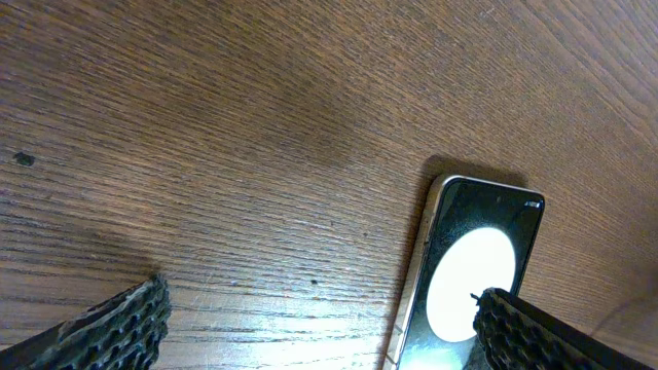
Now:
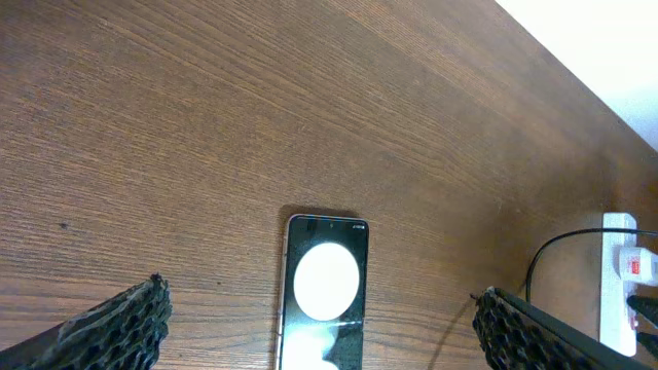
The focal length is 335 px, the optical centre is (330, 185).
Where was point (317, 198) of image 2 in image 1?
[480, 149]
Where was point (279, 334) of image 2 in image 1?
[393, 360]
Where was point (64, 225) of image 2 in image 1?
[25, 158]
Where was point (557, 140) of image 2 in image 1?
out of view
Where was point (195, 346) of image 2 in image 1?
out of view
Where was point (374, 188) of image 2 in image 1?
[558, 141]
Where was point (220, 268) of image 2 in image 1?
[319, 258]
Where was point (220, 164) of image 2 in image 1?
[343, 63]
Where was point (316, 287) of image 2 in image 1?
[455, 294]
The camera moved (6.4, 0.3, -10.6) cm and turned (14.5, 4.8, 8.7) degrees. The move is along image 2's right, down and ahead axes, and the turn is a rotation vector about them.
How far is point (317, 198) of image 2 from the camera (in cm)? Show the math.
Match in image 1: (480, 149)
Lens distortion: small
Without the rotation = (480, 149) rotated by (-14.5, -4.8, -8.7) degrees = (447, 214)
Disparity in x = 447 - 317 = 130 px
Pixels from centre = 447 - 330 = 117 px
Depth = (focal length · move right - pixels from centre · move ahead) / disparity = (335 · 6.4 - 117 · (-10.6)) / 130 = (2144 - (-1240.2)) / 130 = 3384.2 / 130 = 26.0 cm
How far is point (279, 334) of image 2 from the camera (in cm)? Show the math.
Match in image 1: (393, 360)
Lens distortion: small
Without the rotation = (393, 360) rotated by (-14.5, -4.8, -8.7) degrees = (410, 470)
Disparity in y = 470 - 334 = 136 px
Pixels from centre = 470 - 185 = 285 px
Depth = (focal length · move down - pixels from centre · move ahead) / disparity = (335 · 0.3 - 285 · (-10.6)) / 136 = (100.5 - (-3021)) / 136 = 3121.5 / 136 = 23.0 cm
